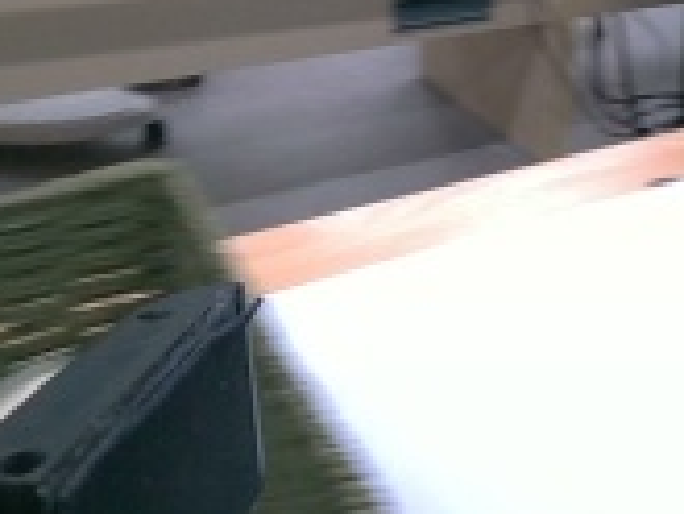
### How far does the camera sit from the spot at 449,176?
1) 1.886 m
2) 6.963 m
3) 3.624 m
1

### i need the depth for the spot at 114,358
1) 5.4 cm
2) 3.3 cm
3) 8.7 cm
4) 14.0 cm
3

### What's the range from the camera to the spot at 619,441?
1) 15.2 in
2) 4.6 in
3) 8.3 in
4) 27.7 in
1

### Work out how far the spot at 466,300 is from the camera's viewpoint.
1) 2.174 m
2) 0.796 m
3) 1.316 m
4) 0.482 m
4

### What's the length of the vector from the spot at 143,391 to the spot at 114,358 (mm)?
8 mm

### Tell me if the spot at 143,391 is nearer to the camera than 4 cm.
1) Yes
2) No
2

